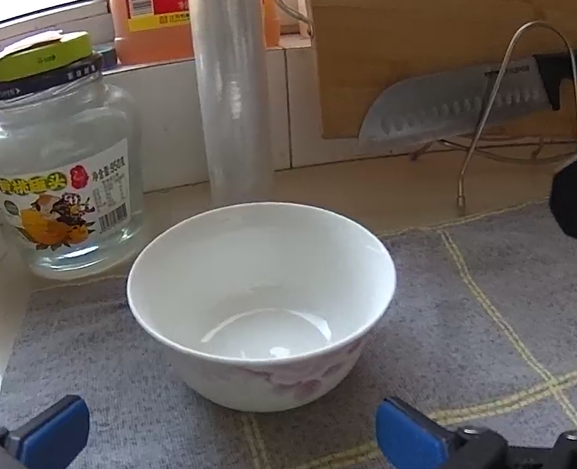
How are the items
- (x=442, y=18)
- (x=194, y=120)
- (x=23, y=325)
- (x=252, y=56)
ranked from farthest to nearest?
(x=194, y=120), (x=442, y=18), (x=252, y=56), (x=23, y=325)

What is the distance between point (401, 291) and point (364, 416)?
0.292 ft

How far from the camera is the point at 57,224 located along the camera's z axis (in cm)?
26.2

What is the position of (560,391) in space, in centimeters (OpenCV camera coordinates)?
(13.4, 7.1, 19.4)

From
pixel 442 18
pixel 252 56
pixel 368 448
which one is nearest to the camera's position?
pixel 368 448

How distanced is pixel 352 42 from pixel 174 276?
0.21 metres

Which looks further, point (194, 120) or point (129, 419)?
point (194, 120)

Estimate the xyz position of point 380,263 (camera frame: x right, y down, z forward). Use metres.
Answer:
(0.039, 0.012, 0.201)

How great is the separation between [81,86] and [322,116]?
159 millimetres

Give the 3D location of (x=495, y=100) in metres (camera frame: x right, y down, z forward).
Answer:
(0.161, -0.105, 0.332)

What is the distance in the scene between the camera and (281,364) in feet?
0.50

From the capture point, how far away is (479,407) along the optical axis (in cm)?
18.7

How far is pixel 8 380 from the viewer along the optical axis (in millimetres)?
204

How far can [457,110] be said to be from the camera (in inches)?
12.96

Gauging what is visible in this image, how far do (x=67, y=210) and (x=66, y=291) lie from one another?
51mm

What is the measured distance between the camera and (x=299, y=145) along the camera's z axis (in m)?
0.41

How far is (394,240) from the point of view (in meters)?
0.30

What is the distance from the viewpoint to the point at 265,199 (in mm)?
338

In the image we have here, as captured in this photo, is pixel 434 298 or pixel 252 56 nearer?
pixel 434 298

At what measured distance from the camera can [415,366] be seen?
20.9cm

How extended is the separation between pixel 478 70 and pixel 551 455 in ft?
1.01

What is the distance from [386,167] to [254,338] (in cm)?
24.2

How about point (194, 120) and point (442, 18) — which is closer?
point (442, 18)
